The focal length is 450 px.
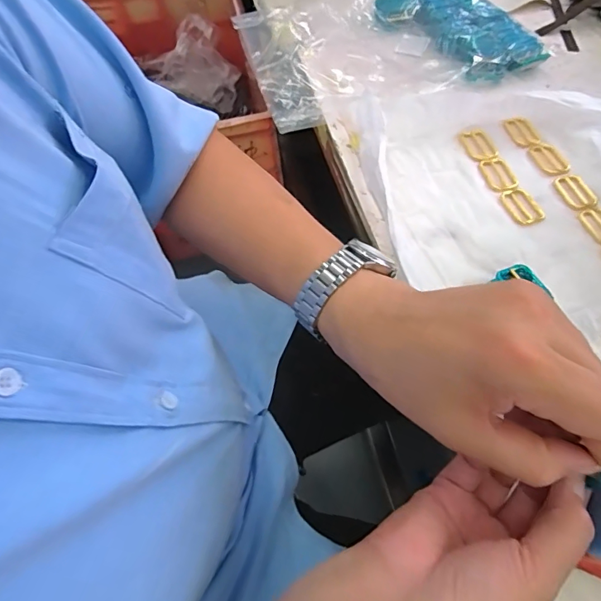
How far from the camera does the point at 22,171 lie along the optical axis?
0.191 metres

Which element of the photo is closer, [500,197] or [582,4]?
[500,197]

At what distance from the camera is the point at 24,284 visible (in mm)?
191

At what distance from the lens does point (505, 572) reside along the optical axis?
0.202 meters

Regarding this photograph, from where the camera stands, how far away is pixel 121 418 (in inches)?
9.23

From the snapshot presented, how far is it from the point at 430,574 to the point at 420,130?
0.426m

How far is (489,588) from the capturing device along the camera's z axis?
198mm

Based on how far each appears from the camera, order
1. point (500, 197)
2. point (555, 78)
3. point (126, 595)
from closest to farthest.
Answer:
1. point (126, 595)
2. point (500, 197)
3. point (555, 78)

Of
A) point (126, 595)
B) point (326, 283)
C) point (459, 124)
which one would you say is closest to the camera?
point (126, 595)

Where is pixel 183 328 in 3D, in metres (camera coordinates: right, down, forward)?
(-0.072, 0.017, 0.290)

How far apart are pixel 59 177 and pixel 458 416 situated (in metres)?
0.213

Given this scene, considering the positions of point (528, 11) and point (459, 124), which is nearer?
point (459, 124)

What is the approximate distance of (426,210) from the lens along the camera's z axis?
429 millimetres

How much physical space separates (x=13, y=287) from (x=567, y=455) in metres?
0.255

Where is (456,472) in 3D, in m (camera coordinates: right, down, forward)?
(0.096, 0.104, 0.271)

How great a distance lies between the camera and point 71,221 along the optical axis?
205mm

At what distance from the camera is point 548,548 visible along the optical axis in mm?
211

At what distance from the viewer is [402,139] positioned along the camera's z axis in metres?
0.482

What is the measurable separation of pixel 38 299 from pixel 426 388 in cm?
17.6

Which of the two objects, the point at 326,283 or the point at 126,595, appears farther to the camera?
the point at 326,283

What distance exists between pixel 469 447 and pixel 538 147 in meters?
0.393

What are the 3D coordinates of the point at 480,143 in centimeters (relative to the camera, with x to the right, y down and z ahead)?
(20.5, -17.8, 47.7)

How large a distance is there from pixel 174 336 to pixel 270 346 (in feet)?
0.634
